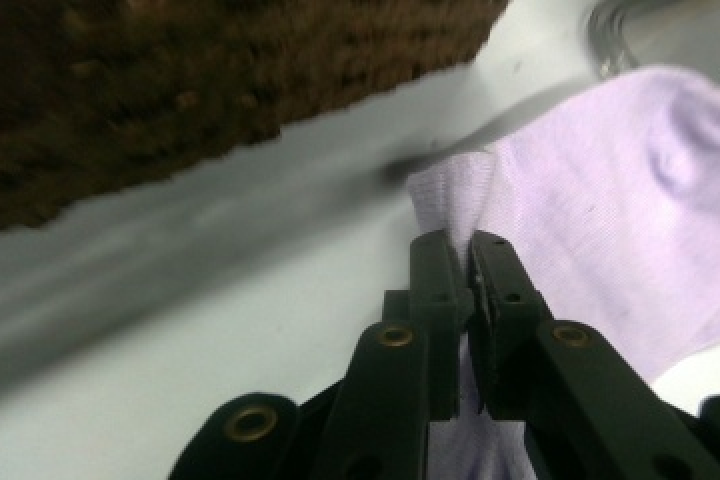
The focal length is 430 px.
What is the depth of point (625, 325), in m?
0.115
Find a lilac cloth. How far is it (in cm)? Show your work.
Location: (667, 217)
Edges: (579, 97), (701, 347)
Size in the image = √((701 - 579)² + (347 - 97)²) = 278 px
Actual size ≈ 8.5 cm
Depth = focal length × actual size / size in the image = 430 × 8.5 / 278 = 13.1 cm
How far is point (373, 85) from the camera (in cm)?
12.6
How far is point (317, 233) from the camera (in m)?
0.118
